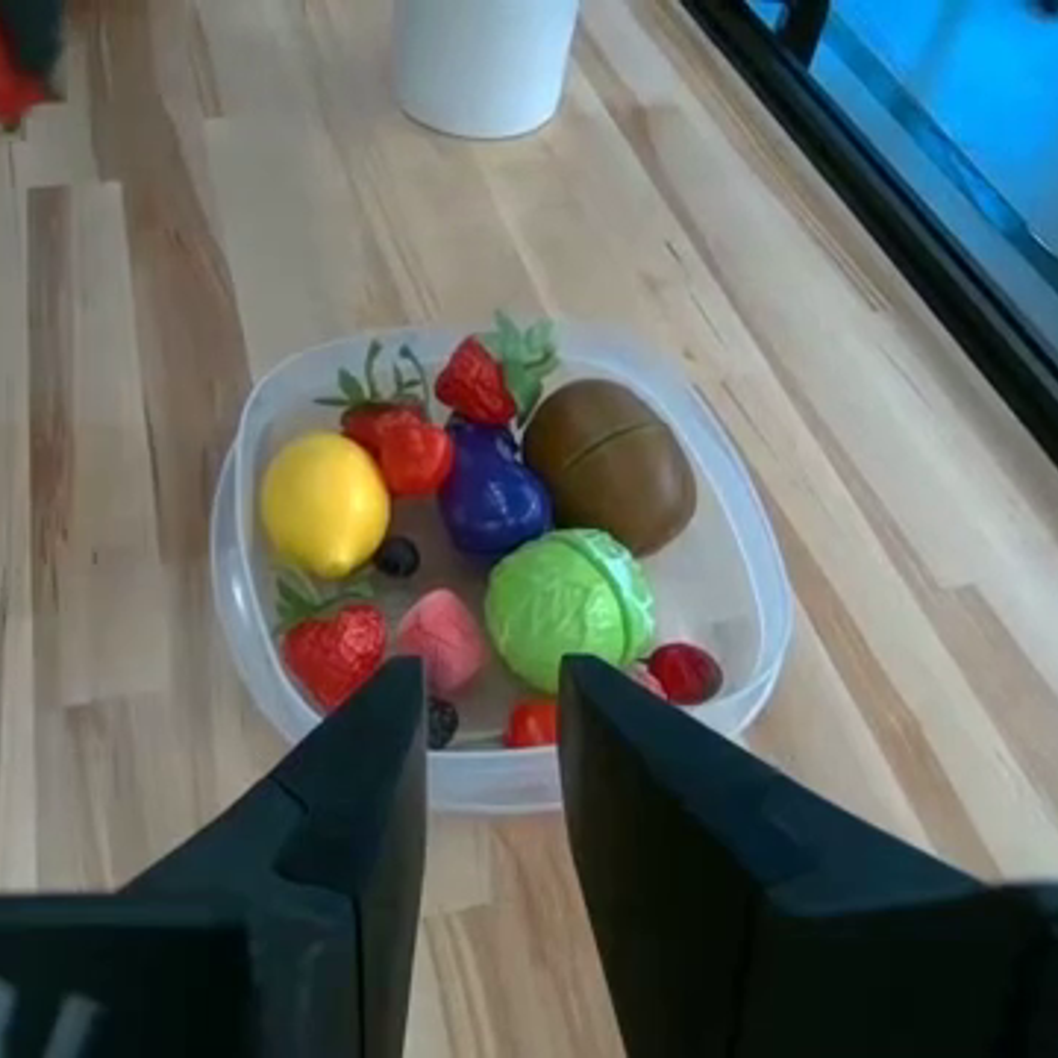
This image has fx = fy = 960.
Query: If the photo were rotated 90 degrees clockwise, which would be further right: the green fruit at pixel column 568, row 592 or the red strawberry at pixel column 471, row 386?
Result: The red strawberry.
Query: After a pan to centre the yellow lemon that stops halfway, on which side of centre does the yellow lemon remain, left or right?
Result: Left.
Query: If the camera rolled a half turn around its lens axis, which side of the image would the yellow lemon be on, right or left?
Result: Right.
